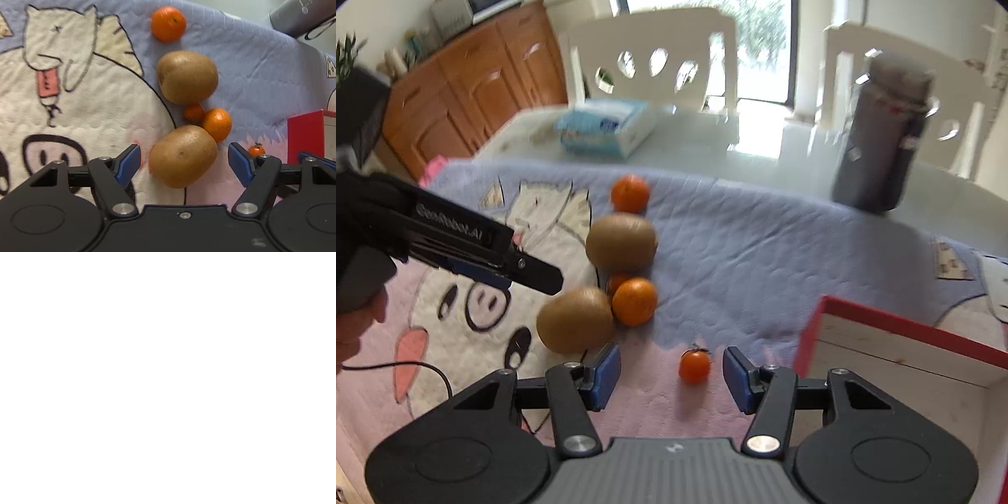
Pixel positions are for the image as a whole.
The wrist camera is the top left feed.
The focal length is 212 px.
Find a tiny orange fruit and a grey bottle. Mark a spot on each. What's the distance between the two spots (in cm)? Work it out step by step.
Tiny orange fruit: at (193, 112), depth ≈ 22.6 cm
Grey bottle: at (317, 3), depth ≈ 27.5 cm
Offset in the image plane ≈ 27.2 cm
Depth offset = 27.5 − 22.6 = 4.9 cm
Straight-line distance = √(offset in the image plane² + depth offset²) = √(27.2² + 4.9²) = 27.6 cm
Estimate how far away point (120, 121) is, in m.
0.208
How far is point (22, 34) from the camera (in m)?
0.180
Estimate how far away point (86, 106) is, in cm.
19.8
